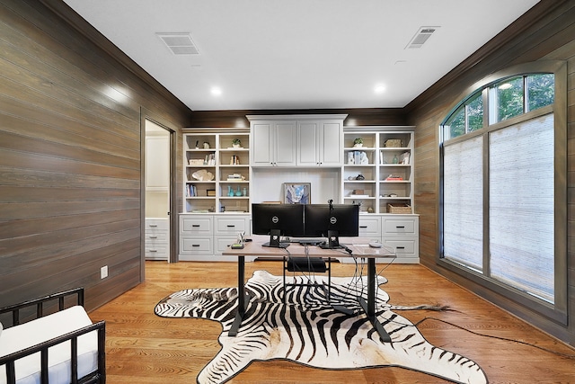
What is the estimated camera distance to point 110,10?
2.12 meters

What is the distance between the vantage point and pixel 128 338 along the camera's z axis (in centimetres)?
205

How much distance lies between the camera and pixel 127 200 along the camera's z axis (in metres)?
2.99

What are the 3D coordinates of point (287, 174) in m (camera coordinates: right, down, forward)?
(0.01, -0.33, 4.74)

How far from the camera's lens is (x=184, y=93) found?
12.9 ft

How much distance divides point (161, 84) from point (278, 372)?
3.82m

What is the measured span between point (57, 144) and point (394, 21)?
3164 millimetres

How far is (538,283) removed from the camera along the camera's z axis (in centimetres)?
221

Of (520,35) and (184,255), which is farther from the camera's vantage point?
(184,255)

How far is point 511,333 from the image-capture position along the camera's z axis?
213 centimetres

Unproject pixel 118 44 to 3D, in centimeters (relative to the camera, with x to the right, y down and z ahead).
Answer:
(-179, -156, 262)

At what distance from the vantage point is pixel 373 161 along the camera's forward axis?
184 inches

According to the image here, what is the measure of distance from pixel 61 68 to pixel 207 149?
8.00 feet

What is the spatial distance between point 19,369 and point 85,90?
91.7 inches

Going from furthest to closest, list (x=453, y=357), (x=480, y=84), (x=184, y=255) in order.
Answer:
(x=184, y=255), (x=480, y=84), (x=453, y=357)

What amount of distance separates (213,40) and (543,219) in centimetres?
353

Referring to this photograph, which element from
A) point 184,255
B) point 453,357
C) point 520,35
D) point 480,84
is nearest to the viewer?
point 453,357

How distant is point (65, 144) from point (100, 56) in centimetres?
107

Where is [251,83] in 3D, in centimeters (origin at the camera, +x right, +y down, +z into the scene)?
(-52, -155, 352)

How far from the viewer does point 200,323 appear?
7.55ft

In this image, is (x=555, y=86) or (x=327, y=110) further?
(x=327, y=110)

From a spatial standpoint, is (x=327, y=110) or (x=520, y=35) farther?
(x=327, y=110)

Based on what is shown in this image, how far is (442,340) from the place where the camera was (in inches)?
80.3
